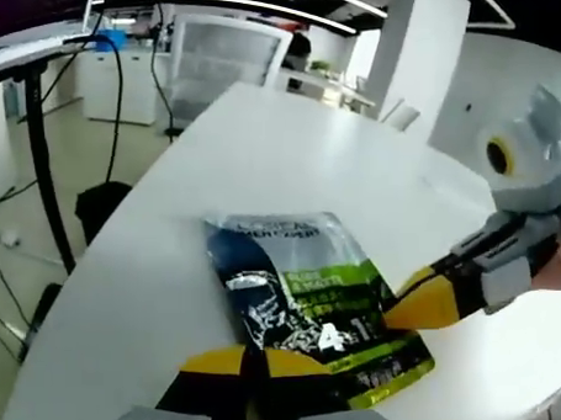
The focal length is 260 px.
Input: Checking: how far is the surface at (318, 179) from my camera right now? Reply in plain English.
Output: 307 mm.
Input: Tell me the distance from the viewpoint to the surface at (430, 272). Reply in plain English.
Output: Roughly 157 mm from the viewpoint.
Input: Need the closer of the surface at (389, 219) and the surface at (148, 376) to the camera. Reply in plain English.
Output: The surface at (148, 376) is closest.
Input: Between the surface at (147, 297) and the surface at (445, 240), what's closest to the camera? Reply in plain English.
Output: Closer: the surface at (147, 297)
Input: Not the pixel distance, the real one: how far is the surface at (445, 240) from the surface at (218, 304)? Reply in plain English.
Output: About 293 mm.
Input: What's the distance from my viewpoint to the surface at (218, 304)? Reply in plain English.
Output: Looks like 134 mm.
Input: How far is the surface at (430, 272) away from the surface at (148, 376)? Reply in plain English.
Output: Best guess: 180 mm.
